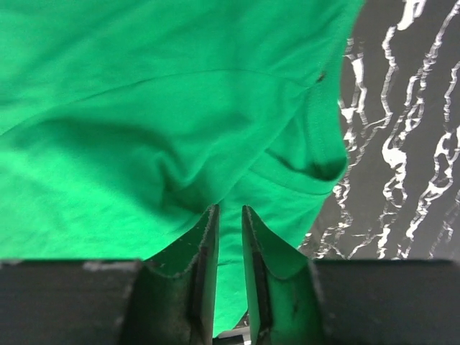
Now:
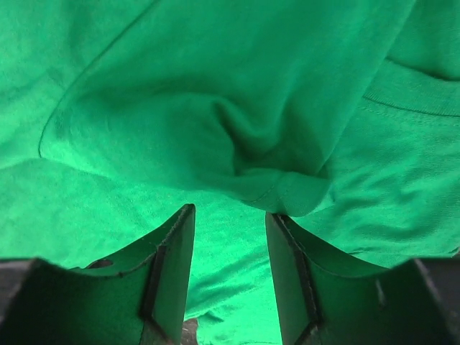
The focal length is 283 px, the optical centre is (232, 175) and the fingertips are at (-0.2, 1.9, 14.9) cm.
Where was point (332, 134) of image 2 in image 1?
[227, 185]
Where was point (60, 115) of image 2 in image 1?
[22, 131]
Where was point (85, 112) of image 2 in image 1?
[51, 134]
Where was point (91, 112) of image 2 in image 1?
[57, 136]
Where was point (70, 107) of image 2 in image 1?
[34, 127]
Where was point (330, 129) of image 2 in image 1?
[226, 182]
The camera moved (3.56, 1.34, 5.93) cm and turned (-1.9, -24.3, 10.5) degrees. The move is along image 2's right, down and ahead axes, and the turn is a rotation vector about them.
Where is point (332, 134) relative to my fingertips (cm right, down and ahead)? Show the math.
Match in image 1: (227, 185)
Lens distortion: small
Without the rotation = (227, 185) rotated by (1.9, 24.3, -10.5) degrees = (354, 165)
Disparity in y = 165 - 134 = 31 px
Pixels from centre = 165 - 175 = -10 px
Depth = (focal length * move down - pixels from centre * move ahead) / disparity = (283 * 1.34 - (-10) * 5.93) / 31 = (379.22 - (-59.3)) / 31 = 438.52 / 31 = 14.1 cm
Right of the camera = (x - centre x) * depth / focal length = (332 - 232) * 14.1 / 283 = 5.0 cm
Down from the camera = (y - centre y) * depth / focal length = (134 - 175) * 14.1 / 283 = -2.0 cm
Offset = (right, down, depth) - fingertips = (5.0, -2.0, 14.1) - (-0.2, 1.9, 14.9) = (5.2, -3.9, -0.8) cm
Between the fingers? no
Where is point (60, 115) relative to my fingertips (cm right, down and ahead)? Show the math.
Match in image 1: (22, 131)
Lens distortion: small
Without the rotation = (22, 131) rotated by (1.9, 24.3, -10.5) degrees = (165, 152)
Disparity in x = 165 - 60 = 105 px
Pixels from centre = 165 - 232 = -67 px
Depth = (focal length * move right - pixels from centre * move ahead) / disparity = (283 * 3.56 - (-67) * 5.93) / 105 = (1007.48 - (-397.31)) / 105 = 1404.79 / 105 = 13.4 cm
Right of the camera ≈ -8.3 cm
Down from the camera ≈ -2.9 cm
Offset = (right, down, depth) - fingertips = (-8.3, -2.9, 13.4) - (-0.2, 1.9, 14.9) = (-8.1, -4.8, -1.5) cm
Between the fingers? no
